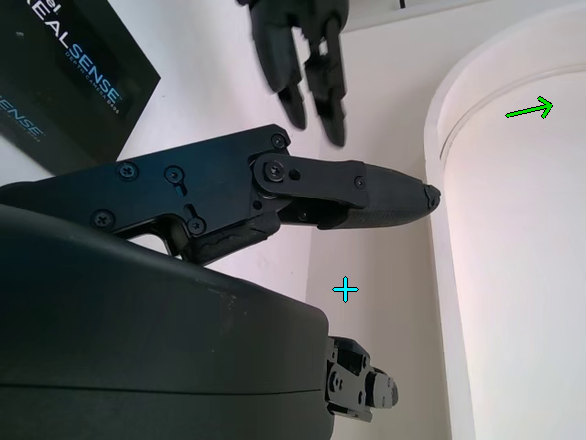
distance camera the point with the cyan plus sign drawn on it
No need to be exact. 0.95m.
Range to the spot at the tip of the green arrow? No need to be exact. 0.98m.
